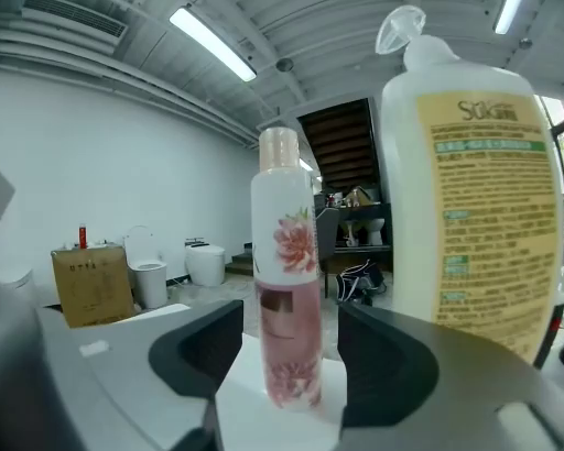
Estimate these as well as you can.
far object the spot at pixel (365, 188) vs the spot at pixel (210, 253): the spot at pixel (365, 188)
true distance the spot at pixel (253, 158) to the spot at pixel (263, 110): 4.1 ft
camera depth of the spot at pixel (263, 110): 9.1 ft
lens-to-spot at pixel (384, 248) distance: 5.8 ft
